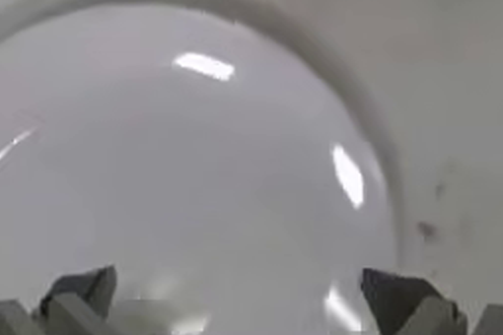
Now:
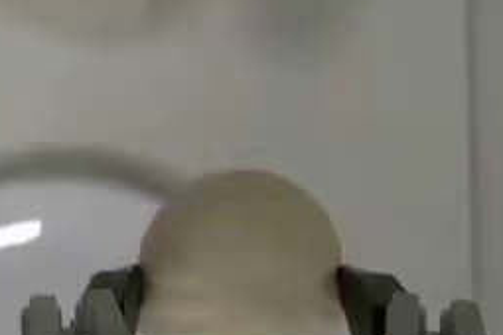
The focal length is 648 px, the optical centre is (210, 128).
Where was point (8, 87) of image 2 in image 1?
out of view
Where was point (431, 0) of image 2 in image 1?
out of view
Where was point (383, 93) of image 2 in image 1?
out of view
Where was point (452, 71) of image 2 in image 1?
out of view
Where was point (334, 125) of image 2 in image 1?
out of view
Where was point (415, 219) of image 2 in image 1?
out of view
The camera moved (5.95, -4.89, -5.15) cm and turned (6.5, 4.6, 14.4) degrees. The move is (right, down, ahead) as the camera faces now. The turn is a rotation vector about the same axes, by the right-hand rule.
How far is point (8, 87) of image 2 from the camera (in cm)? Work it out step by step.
Same point in image 1: out of view, so can't triangulate
Estimated depth ≈ 46.2 cm
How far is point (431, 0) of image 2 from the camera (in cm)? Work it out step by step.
Same point in image 1: out of view, so can't triangulate
Estimated depth ≈ 54.8 cm
